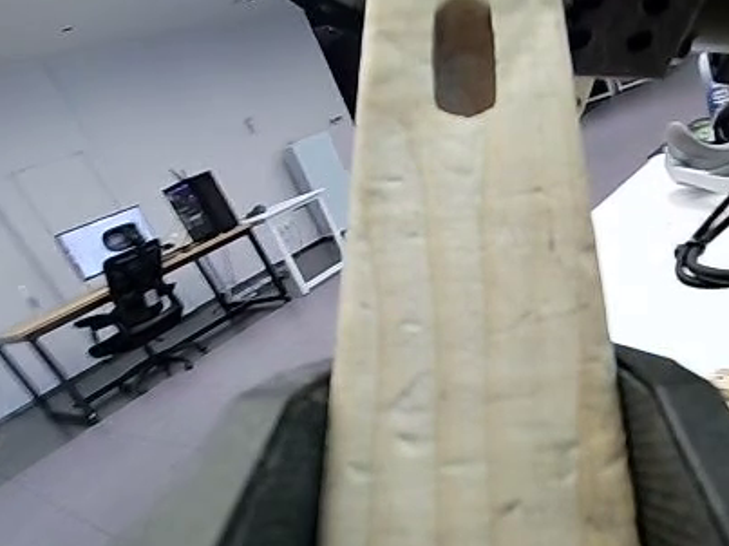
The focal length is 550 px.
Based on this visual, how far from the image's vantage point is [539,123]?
92 millimetres

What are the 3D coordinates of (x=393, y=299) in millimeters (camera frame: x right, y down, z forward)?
(4, 4, 81)

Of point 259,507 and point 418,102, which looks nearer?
point 259,507

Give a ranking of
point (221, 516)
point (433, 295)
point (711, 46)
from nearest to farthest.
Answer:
point (221, 516) < point (433, 295) < point (711, 46)

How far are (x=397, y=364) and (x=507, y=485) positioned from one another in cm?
2.2

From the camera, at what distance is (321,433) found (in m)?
0.073

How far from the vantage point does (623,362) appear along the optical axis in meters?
0.072

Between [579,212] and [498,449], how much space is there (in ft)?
0.128

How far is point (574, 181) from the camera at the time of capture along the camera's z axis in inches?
3.37

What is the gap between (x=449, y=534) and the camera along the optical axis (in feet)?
0.211

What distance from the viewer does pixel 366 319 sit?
0.081m

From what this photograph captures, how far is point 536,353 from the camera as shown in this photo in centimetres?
7.4

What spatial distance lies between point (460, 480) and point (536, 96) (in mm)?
65

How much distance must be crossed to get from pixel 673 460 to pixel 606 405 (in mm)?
14

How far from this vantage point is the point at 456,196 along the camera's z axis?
0.288ft

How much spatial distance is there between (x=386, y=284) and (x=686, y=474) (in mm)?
47

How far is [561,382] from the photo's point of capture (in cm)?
7.1

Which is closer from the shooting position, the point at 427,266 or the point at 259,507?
the point at 259,507

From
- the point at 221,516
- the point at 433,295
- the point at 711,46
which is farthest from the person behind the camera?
the point at 711,46

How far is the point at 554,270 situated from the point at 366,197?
0.105ft

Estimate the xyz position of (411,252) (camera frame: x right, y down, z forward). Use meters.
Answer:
(0.007, -0.003, 0.085)

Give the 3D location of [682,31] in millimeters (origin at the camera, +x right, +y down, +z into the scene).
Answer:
(88, -67, 152)

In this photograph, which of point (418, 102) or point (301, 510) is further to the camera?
point (418, 102)
